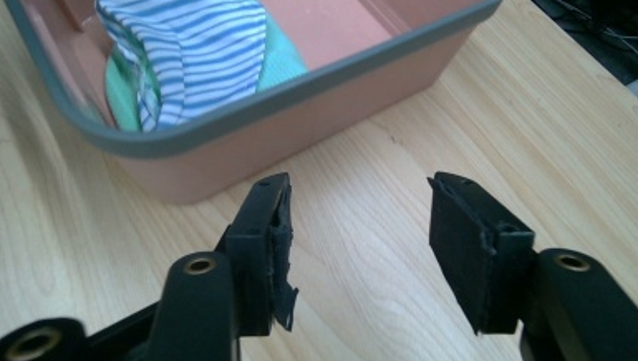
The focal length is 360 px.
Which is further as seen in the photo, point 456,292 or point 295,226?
point 295,226

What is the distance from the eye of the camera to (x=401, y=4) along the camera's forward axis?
1.022 feet

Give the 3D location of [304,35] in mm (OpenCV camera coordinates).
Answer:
(-12, -121, 300)

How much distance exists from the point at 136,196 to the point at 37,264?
0.197 ft

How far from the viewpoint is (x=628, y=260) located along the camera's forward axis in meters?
0.252

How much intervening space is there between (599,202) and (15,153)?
0.409 metres

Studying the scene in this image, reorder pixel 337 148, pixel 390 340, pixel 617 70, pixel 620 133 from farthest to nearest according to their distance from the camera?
pixel 617 70 > pixel 620 133 > pixel 337 148 > pixel 390 340

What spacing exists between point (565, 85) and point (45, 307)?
425mm

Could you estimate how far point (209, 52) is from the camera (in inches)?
9.70

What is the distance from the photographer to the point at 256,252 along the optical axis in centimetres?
7.1

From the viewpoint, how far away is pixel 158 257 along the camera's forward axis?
0.210m

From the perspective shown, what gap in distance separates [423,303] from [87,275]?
0.634ft

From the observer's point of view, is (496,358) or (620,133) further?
(620,133)

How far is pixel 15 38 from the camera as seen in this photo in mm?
265

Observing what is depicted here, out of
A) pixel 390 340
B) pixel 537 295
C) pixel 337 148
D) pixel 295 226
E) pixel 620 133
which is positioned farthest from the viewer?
pixel 620 133

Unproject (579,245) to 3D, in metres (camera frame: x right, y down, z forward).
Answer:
(0.187, 0.047, 0.252)

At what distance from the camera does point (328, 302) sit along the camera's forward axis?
211mm

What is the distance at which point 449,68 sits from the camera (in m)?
0.312

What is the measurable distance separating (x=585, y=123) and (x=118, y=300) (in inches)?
14.91

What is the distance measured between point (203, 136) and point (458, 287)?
0.118 m

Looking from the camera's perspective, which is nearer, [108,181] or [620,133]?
[108,181]

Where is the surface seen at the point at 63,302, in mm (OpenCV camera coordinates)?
(-135, 64, 195)

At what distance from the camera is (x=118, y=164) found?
23.2 centimetres
